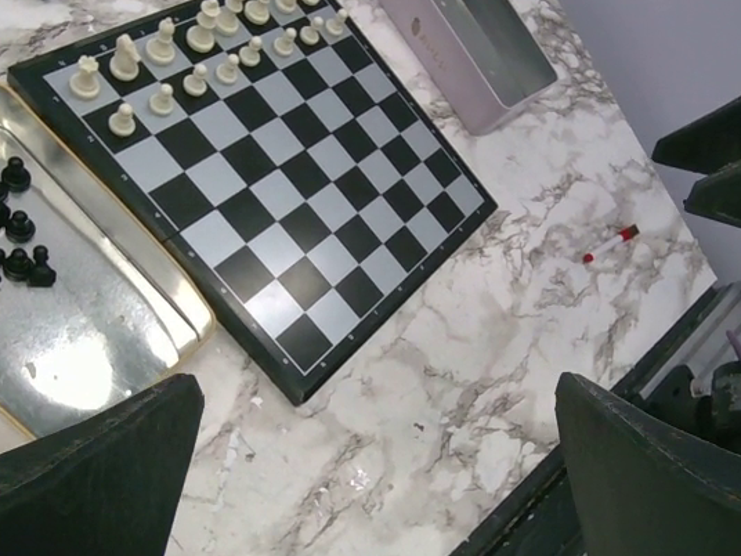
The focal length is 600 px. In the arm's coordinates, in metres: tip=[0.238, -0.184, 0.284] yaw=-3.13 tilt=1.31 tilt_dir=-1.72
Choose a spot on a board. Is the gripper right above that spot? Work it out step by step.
Board: pixel (299, 186)
Spot straight below the gripper: (157, 489)
Error right in the picture: about 0.066 m
Error up in the picture: about 0.225 m
Picture right, in the arm's axes = (cos(yaw), sin(yaw)) = (cos(-3.13), sin(-3.13)) = (-1.000, -0.012)
Picture up, in the arm's axes = (-sin(yaw), cos(yaw)) = (0.012, -1.000)
Move = error right * picture right + error up * picture up = 0.066 * (-1.000, -0.012) + 0.225 * (0.012, -1.000) = (-0.063, -0.226) m
Target = tip + move = (0.238, -0.184) + (-0.063, -0.226) = (0.175, -0.410) m
Length of the move = sqrt((-0.063)^2 + (-0.226)^2) = 0.235 m
Lined up (within 0.02 m)? 0.235 >= 0.02, so no
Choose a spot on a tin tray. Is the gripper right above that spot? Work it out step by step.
Tin tray: pixel (64, 347)
Spot straight below the gripper: (157, 489)
Error right in the picture: about -0.066 m
Error up in the picture: about 0.077 m
Picture right, in the arm's axes = (cos(yaw), sin(yaw)) = (cos(-3.13), sin(-3.13)) = (-1.000, -0.012)
Picture up, in the arm's axes = (-sin(yaw), cos(yaw)) = (0.012, -1.000)
Move = error right * picture right + error up * picture up = -0.066 * (-1.000, -0.012) + 0.077 * (0.012, -1.000) = (0.067, -0.076) m
Target = tip + move = (0.238, -0.184) + (0.067, -0.076) = (0.305, -0.260) m
Length of the move = sqrt(0.067^2 + (-0.076)^2) = 0.101 m
Lined up (within 0.02 m)? 0.101 >= 0.02, so no
